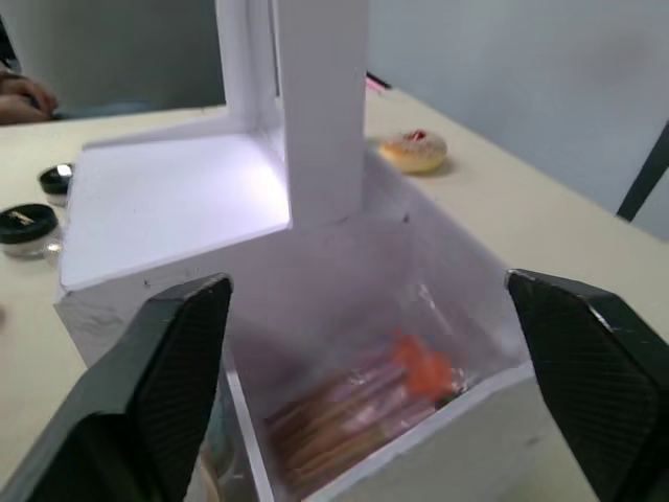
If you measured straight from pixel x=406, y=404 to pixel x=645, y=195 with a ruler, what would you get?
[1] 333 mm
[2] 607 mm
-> [2] 607 mm
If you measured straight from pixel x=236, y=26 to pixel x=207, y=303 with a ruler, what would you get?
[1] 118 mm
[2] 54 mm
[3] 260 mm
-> [3] 260 mm
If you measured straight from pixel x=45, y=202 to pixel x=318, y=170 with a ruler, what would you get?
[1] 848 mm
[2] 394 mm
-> [2] 394 mm
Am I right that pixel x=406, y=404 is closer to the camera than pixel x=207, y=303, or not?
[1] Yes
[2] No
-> [2] No
